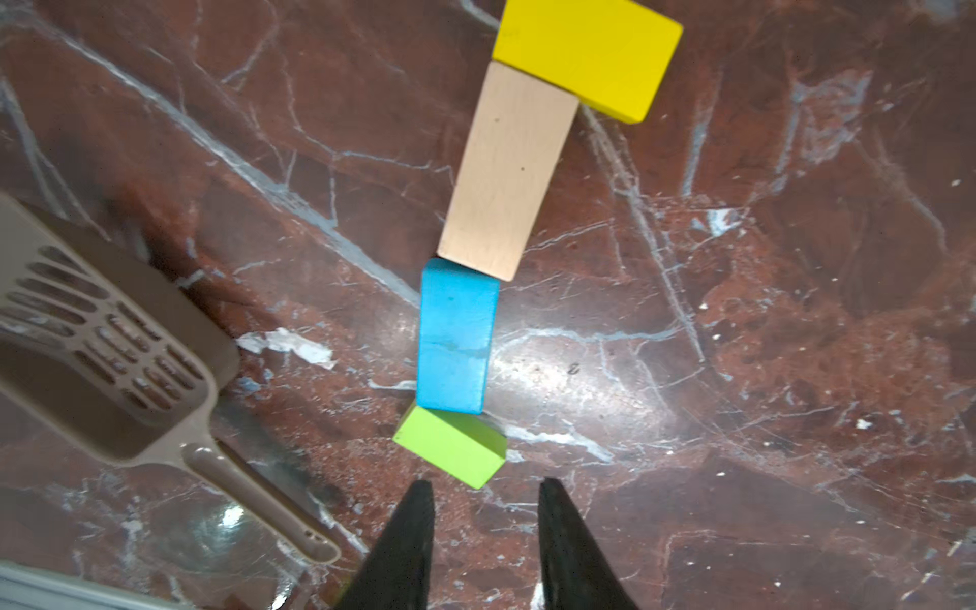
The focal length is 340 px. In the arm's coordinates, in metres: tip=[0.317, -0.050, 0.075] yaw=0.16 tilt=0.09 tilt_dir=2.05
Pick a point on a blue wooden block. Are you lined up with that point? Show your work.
Blue wooden block: at (456, 336)
Spot straight below the gripper: (490, 382)
Offset right in the image ~ -0.013 m
Offset up in the image ~ 0.021 m
Image right, in the arm's axes = (cos(yaw), sin(yaw)) = (cos(0.16), sin(0.16)) = (0.987, 0.159)
Image up, in the arm's axes = (-sin(yaw), cos(yaw)) = (-0.159, 0.987)
Move = offset right * image right + offset up * image up = -0.013 * (0.987, 0.159) + 0.021 * (-0.159, 0.987) = (-0.016, 0.019) m
Goal = tip + move = (0.317, -0.050) + (-0.016, 0.019) = (0.301, -0.031) m
Distance to move = sqrt((-0.016)**2 + 0.019**2) = 0.025 m
Lined up (within 0.02 m)? 0.025 >= 0.02, so no
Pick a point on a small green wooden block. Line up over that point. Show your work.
Small green wooden block: at (449, 446)
Spot straight below the gripper: (490, 382)
Offset right in the image ~ -0.019 m
Offset up in the image ~ -0.034 m
Image right, in the arm's axes = (cos(yaw), sin(yaw)) = (cos(0.16), sin(0.16)) = (0.987, 0.159)
Image up, in the arm's axes = (-sin(yaw), cos(yaw)) = (-0.159, 0.987)
Move = offset right * image right + offset up * image up = -0.019 * (0.987, 0.159) + (-0.034) * (-0.159, 0.987) = (-0.013, -0.037) m
Goal = tip + move = (0.317, -0.050) + (-0.013, -0.037) = (0.304, -0.087) m
Distance to move = sqrt((-0.013)**2 + (-0.037)**2) = 0.039 m
Lined up before the move (within 0.02 m)? 0.039 >= 0.02, so no
